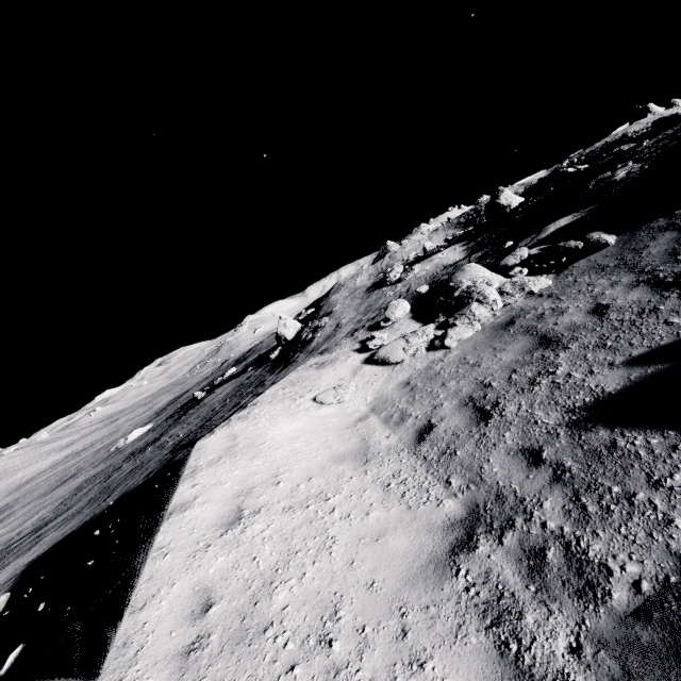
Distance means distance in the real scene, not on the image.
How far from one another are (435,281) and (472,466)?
23.8 metres

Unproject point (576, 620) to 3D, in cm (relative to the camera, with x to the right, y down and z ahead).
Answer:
(182, 217, 263)

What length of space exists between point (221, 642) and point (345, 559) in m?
1.38

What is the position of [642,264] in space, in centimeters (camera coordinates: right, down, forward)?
(636, -160, 718)

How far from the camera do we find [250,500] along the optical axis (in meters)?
5.33

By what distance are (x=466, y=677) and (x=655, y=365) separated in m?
4.39

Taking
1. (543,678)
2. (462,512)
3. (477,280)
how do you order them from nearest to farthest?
(543,678) < (462,512) < (477,280)

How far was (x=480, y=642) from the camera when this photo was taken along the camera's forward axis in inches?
105

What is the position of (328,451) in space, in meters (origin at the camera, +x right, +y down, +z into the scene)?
(-0.23, 2.11, 6.47)

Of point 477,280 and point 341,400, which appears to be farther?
point 477,280

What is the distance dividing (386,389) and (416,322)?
3370 mm

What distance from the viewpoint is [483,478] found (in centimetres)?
438

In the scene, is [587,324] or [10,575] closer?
[587,324]

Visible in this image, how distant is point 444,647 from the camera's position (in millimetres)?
2689

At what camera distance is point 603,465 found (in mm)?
3646

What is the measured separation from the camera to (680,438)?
11.3 ft

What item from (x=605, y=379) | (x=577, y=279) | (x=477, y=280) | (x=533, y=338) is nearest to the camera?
(x=605, y=379)

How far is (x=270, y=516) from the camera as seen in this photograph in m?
4.90

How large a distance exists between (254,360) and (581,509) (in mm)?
54852

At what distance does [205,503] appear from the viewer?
5414mm

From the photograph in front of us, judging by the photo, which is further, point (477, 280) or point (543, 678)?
point (477, 280)

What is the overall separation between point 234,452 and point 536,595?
559 cm

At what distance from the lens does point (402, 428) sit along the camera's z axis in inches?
258
